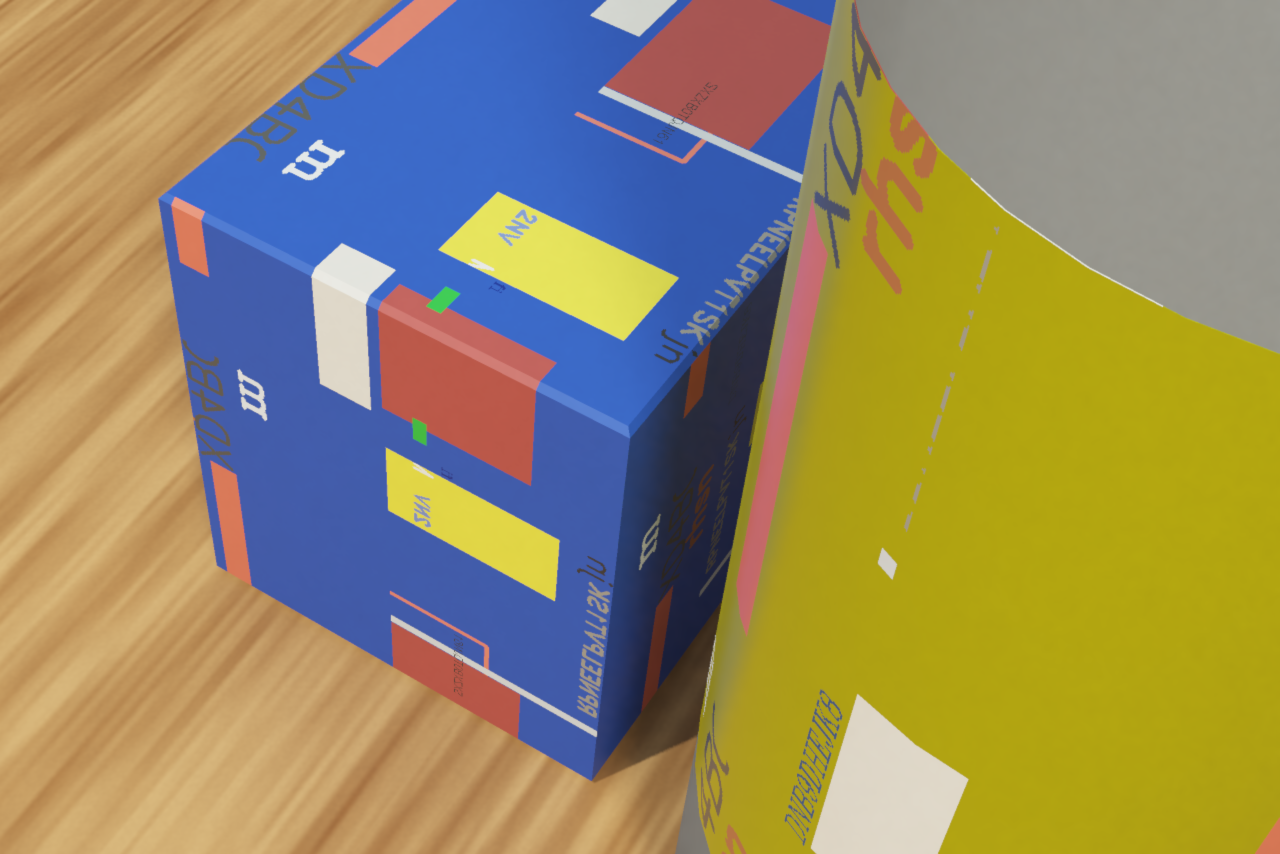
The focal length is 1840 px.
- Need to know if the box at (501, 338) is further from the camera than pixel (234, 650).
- No
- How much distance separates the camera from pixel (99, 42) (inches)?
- 14.0 in
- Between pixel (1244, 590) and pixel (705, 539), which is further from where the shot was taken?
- Pixel (705, 539)
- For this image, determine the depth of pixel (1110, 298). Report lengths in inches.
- 4.5 in
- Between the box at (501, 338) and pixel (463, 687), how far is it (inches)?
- 2.7 in
